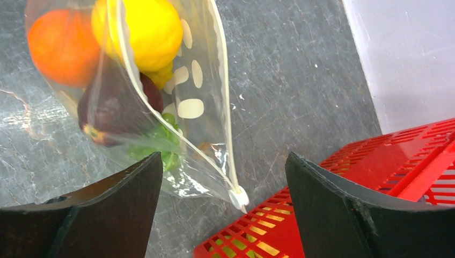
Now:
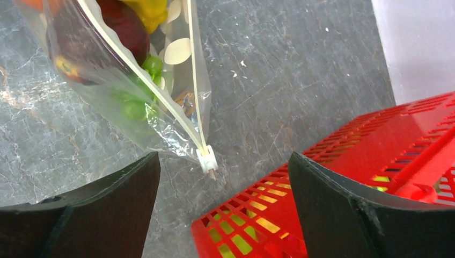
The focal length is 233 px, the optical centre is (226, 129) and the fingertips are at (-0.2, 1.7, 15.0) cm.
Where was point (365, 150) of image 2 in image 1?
[355, 176]
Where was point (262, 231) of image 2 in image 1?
[263, 255]
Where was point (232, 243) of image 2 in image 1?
out of view
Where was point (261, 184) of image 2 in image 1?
[260, 209]
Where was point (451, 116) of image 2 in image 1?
[431, 143]
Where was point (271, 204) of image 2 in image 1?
[270, 229]
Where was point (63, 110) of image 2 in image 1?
[77, 141]
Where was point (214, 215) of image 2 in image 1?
[216, 240]
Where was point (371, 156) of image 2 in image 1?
[361, 181]
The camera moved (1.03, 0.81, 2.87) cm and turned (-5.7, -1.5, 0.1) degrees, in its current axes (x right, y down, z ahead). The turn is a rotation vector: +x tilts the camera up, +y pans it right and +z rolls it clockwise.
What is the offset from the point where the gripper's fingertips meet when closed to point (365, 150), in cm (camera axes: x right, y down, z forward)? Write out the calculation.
Same point in image 1: (355, 176)
Lens distortion: small
Without the rotation = (355, 176) rotated by (5.7, 1.5, -0.1) degrees = (361, 153)
Parallax in x = 361 - 365 = -4 px, too small to triangulate
Depth by eye ~ 27.0 cm
Right of the camera ~ 16.3 cm
Down from the camera ~ 2.4 cm
Offset = (right, down, depth) - fingertips = (16.3, 2.4, 27.0) - (-0.2, 1.7, 15.0) = (16.5, 0.7, 12.0) cm
If I closed now, would that point be between the fingertips? no
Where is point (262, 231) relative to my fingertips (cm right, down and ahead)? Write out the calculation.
Same point in image 1: (263, 255)
Lens distortion: small
Without the rotation = (263, 255) rotated by (5.7, 1.5, -0.1) degrees = (268, 227)
Parallax in x = 268 - 262 = 6 px, too small to triangulate
Depth by eye ~ 20.4 cm
Right of the camera = (x - centre x) * depth / focal length = (262 - 226) * 20.4 / 233 = 3.2 cm
Down from the camera = (y - centre y) * depth / focal length = (231 - 129) * 20.4 / 233 = 8.9 cm
Offset = (right, down, depth) - fingertips = (3.2, 8.9, 20.4) - (-0.2, 1.7, 15.0) = (3.4, 7.2, 5.4) cm
If I closed now, would that point be between the fingertips? no
